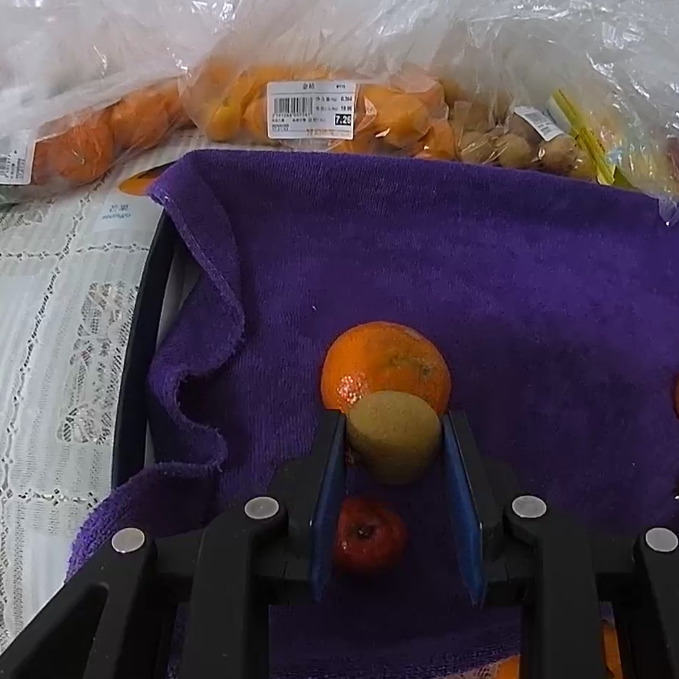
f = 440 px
Please check if the kiwi @ (394,435)'s width goes beyond 42 millimeters. Yes or no? -> No.
how far away is the small red fruit @ (370,535) from the camera in this shot
I need it in mm. Roughly is fine. Number only. -> 110
distance from the purple towel @ (473,257) to the large orange @ (386,365) in mm? Roughly is fine. Number only. -> 110
Which would the camera see as farther away: the purple towel @ (473,257) or the large orange @ (386,365)? -> purple towel
Camera distance of the kiwi @ (394,435) in mm? Roughly is fine. Number only. -> 109
